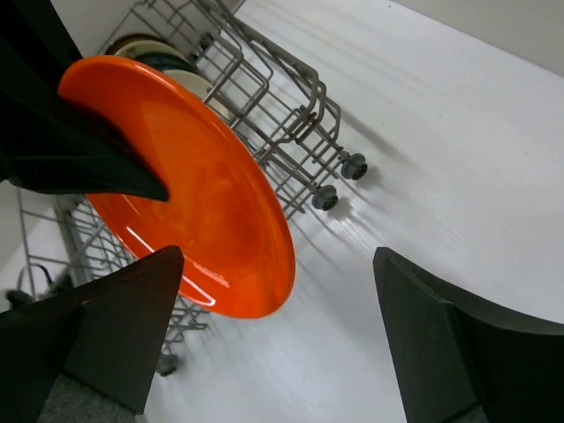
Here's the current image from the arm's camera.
distant one of the spot at (320, 383), the plate at (194, 185): spot at (320, 383)
more distant: the spot at (138, 56) or the spot at (528, 330): spot at (138, 56)
the spot at (191, 72) distance to camera (cm): 55.8
